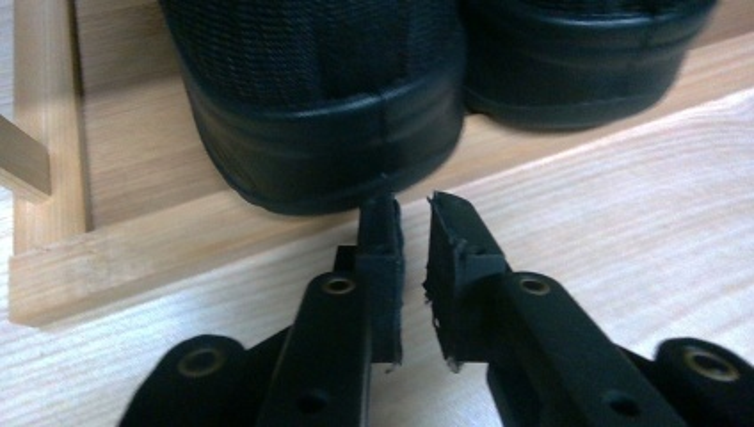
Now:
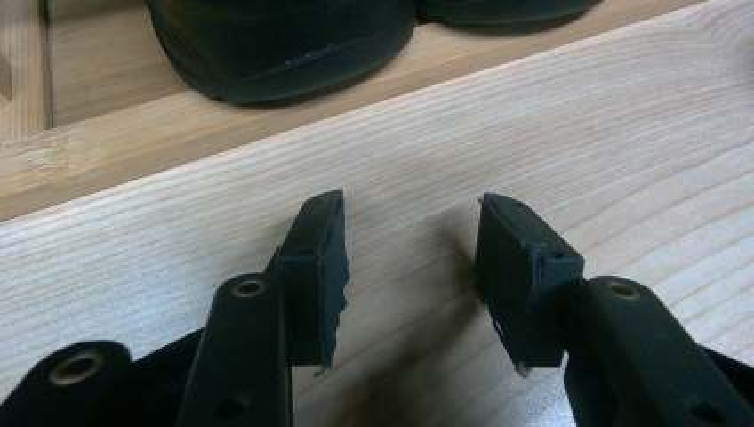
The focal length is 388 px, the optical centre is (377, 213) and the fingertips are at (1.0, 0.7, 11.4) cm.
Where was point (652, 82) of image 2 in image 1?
[701, 184]
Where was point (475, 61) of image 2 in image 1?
[520, 157]
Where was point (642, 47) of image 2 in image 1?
[691, 140]
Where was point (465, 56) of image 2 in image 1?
[510, 154]
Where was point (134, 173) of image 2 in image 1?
[174, 277]
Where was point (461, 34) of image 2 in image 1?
[507, 130]
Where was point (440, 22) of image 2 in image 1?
[487, 115]
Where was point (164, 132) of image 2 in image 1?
[207, 241]
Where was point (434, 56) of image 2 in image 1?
[480, 156]
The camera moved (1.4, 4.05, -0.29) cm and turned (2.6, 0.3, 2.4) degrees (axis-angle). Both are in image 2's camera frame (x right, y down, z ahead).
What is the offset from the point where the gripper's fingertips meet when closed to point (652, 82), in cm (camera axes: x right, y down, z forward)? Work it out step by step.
Same point in image 1: (701, 184)
Lens distortion: small
Without the rotation = (701, 184) rotated by (-2.6, -0.3, -2.4) degrees = (695, 188)
Parallax in y = 188 - 82 = 106 px
Pixels from centre = 188 - 213 = -25 px
Depth = (focal length * move down - pixels from centre * move ahead) / parallax = (388 * 4.05 - (-25) * (-0.29)) / 106 = (1571.4 - 7.25) / 106 = 1564.15 / 106 = 14.8 cm
Right of the camera: about 10.7 cm
Down from the camera: about -5.0 cm
From the fingertips = (right, down, depth) - fingertips = (10.7, -5.0, 14.8) - (1.0, 0.7, 11.4) = (9.7, -5.7, 3.4) cm
Between the fingers? no
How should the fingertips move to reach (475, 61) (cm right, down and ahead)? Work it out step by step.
Same point in image 1: (520, 157)
Lens distortion: small
Without the rotation = (520, 157) rotated by (-2.6, -0.3, -2.4) degrees = (515, 169)
Parallax in y = 169 - 61 = 108 px
Pixels from centre = 169 - 213 = -44 px
Depth = (focal length * move down - pixels from centre * move ahead) / parallax = (388 * 4.05 - (-44) * (-0.29)) / 108 = (1571.4 - 12.76) / 108 = 1558.64 / 108 = 14.4 cm
Right of the camera = (x - centre x) * depth / focal length = (475 - 377) * 14.4 / 388 = 3.6 cm
Down from the camera = (y - centre y) * depth / focal length = (61 - 213) * 14.4 / 388 = -5.6 cm
From the fingertips = (right, down, depth) - fingertips = (3.6, -5.6, 14.4) - (1.0, 0.7, 11.4) = (2.6, -6.3, 3.0) cm
Between the fingers? no
